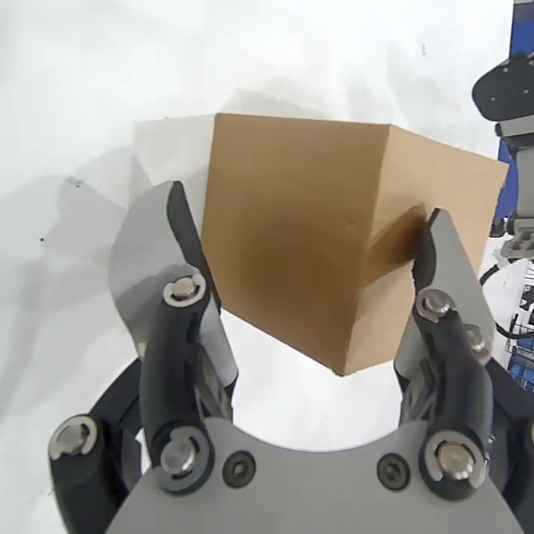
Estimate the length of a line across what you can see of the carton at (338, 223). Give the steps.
True span ≈ 8.1 cm
Edge pixels: (301, 352), (367, 124)
Apparent span = √((367 - 301)² + (352 - 124)²) = 237 px
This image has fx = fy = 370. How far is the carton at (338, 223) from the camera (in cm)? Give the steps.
Depth = focal length · true span / apparent span = 370 · 8.1 / 237 = 12.6 cm
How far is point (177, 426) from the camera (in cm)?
6.1
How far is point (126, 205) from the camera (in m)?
0.132
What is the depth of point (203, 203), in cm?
15.9
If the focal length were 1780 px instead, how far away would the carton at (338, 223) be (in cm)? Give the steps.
Depth = focal length · true span / apparent span = 1780 · 8.1 / 237 = 60.8 cm
